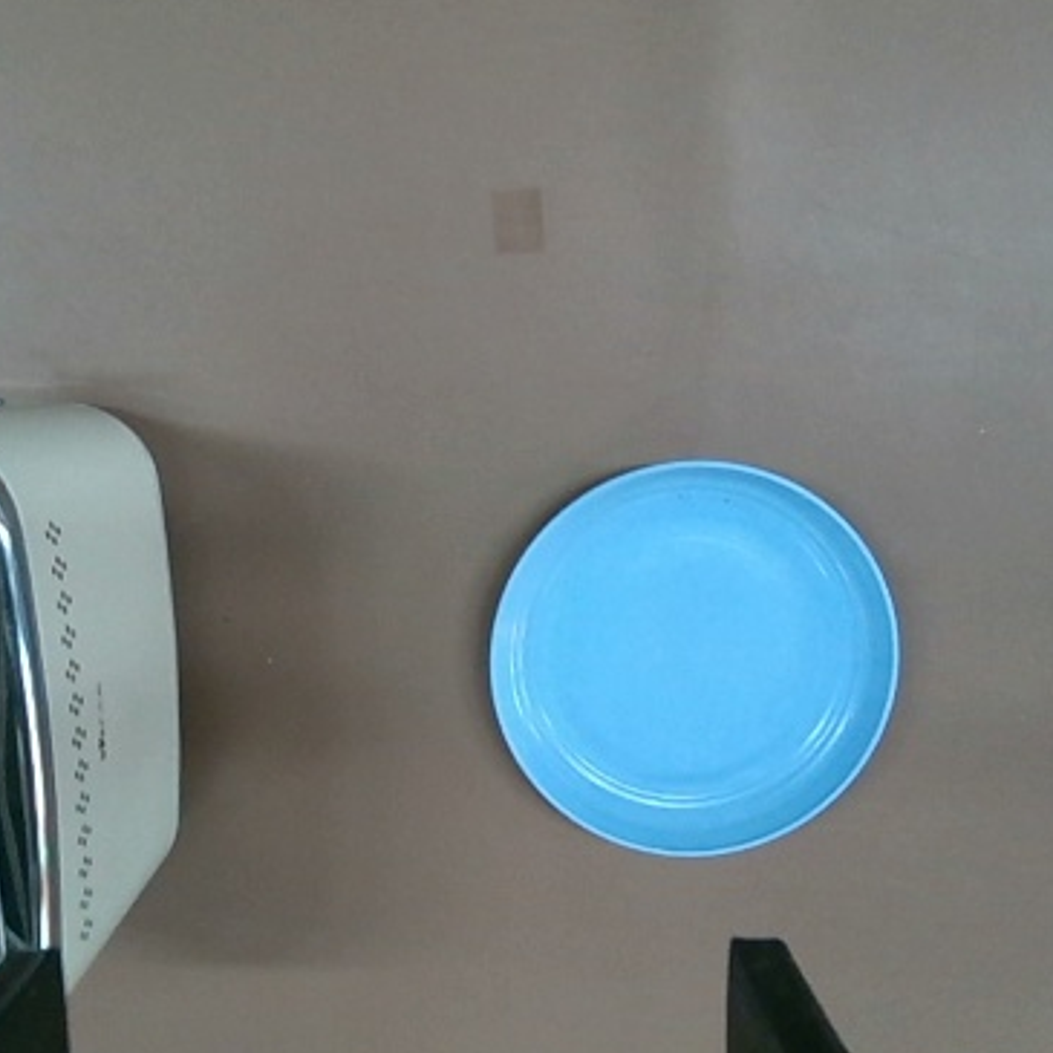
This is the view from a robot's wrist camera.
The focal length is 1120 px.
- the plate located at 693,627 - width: 0.198 meters
